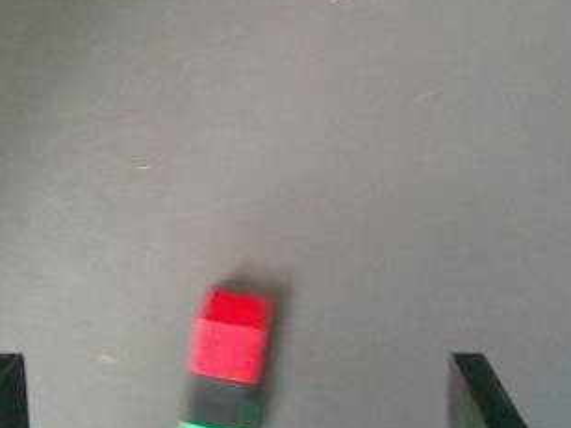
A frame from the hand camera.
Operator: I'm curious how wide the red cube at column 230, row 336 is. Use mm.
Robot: 41mm
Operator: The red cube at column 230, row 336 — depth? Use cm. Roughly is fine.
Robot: 40cm
